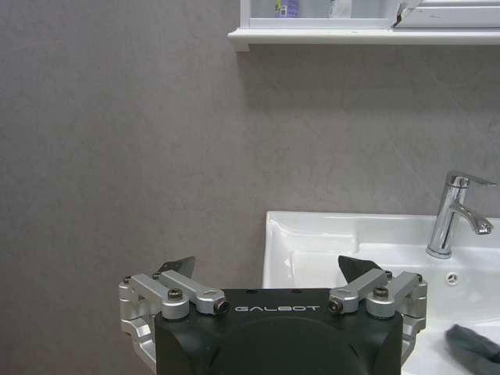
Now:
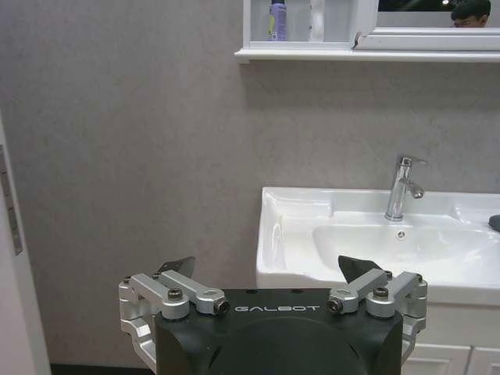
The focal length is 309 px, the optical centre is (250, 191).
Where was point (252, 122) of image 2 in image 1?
[253, 128]
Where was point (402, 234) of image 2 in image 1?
[454, 278]
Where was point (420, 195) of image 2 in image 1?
[487, 231]
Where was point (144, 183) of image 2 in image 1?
[117, 205]
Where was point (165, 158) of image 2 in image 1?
[142, 174]
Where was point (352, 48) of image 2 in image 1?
[393, 25]
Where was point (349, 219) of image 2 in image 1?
[380, 255]
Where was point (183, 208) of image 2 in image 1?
[167, 236]
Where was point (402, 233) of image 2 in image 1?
[454, 276]
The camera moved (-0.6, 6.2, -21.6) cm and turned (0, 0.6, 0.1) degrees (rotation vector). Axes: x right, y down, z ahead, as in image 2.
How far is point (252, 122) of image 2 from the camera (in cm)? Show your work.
Same point in image 1: (253, 128)
Lens distortion: small
Without the rotation = (253, 128) rotated by (0, -0.6, -0.1) degrees = (250, 128)
Disparity in y = 128 − 122 = 6 px, too small to triangulate
Estimated depth ≈ 93.1 cm
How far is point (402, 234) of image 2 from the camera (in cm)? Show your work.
Same point in image 1: (454, 278)
Lens distortion: small
Without the rotation = (454, 278) rotated by (0, -0.6, -0.1) degrees = (450, 277)
Disparity in x = 450 − 402 = 48 px
Pixels from centre = 450 − 250 = 200 px
Depth = (focal length × move right − pixels from centre × move ahead) ÷ disparity = (309 × (-0.6) − 200 × (-21.6)) ÷ 48 = (-185.4 − (-4320)) ÷ 48 = 4134.6 ÷ 48 = 86.1 cm
